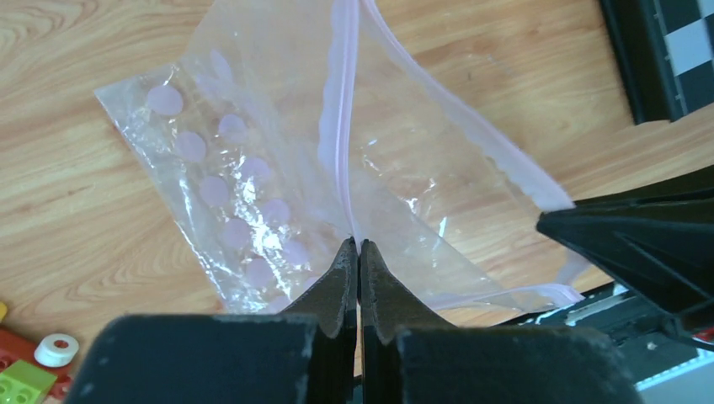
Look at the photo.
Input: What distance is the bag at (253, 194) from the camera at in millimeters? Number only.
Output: 315
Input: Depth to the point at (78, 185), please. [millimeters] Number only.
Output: 301
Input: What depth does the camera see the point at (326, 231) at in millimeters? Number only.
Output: 318
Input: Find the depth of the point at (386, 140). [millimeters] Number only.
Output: 324
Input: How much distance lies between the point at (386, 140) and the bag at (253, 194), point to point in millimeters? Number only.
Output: 126
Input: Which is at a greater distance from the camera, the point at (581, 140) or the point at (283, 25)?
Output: point at (581, 140)
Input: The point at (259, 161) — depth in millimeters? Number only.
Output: 311
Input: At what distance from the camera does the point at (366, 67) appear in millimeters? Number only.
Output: 312
